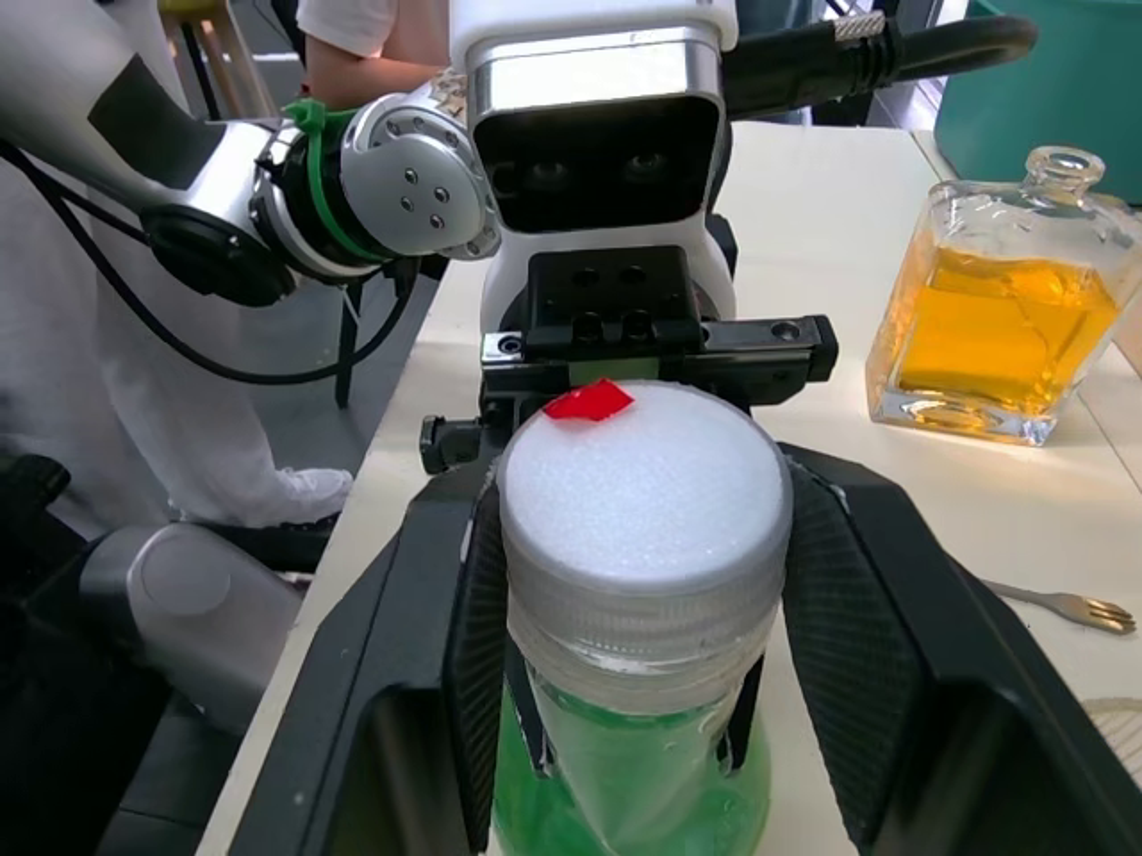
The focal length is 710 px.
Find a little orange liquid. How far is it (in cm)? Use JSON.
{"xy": [1005, 330], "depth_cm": 33.1}
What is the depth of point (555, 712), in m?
0.10
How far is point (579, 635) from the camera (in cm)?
8.4
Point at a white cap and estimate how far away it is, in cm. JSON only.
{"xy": [648, 516], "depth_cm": 8.2}
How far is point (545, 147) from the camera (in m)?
0.11
